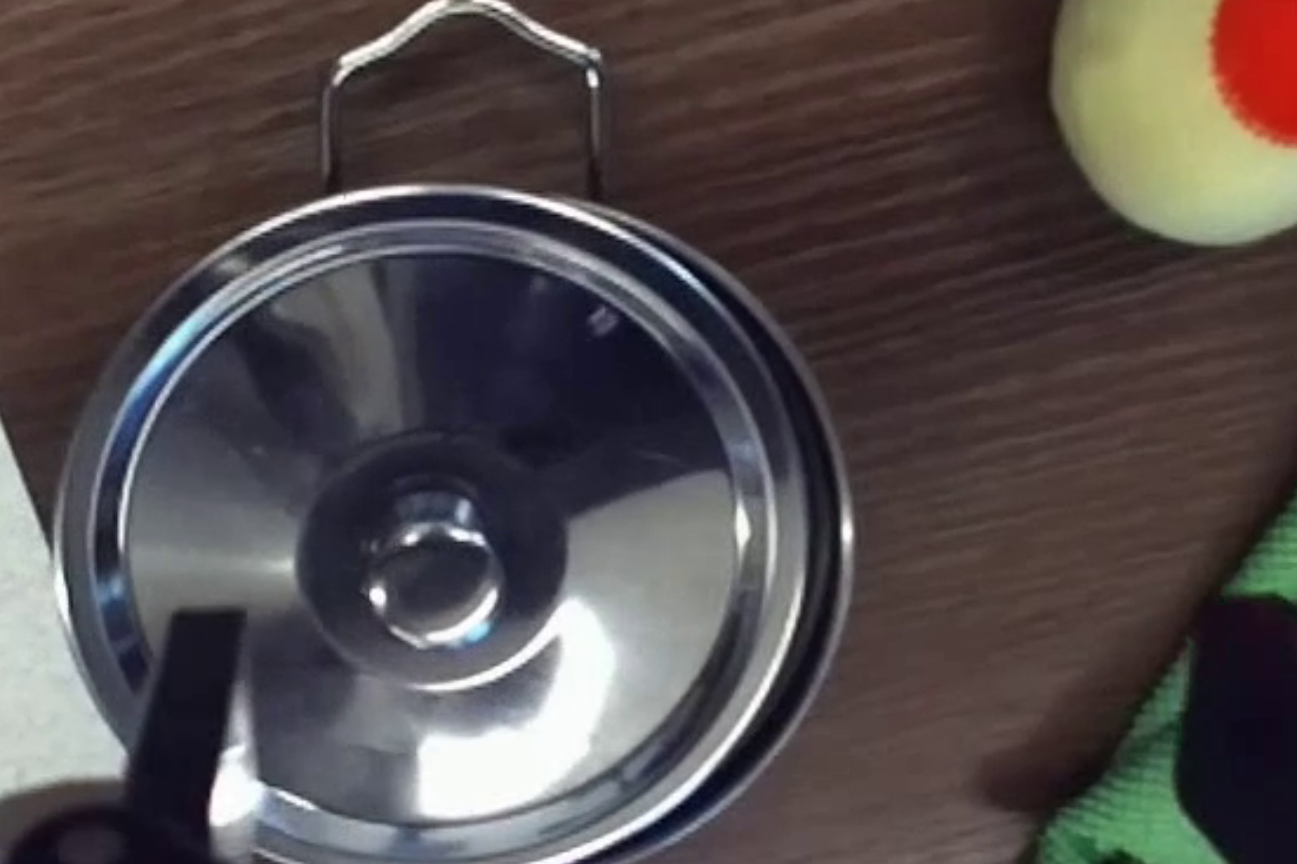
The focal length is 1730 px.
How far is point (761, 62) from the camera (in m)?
0.232
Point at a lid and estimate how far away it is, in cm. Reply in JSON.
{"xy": [450, 446], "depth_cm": 20.5}
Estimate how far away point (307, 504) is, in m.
0.208
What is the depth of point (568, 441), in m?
0.206
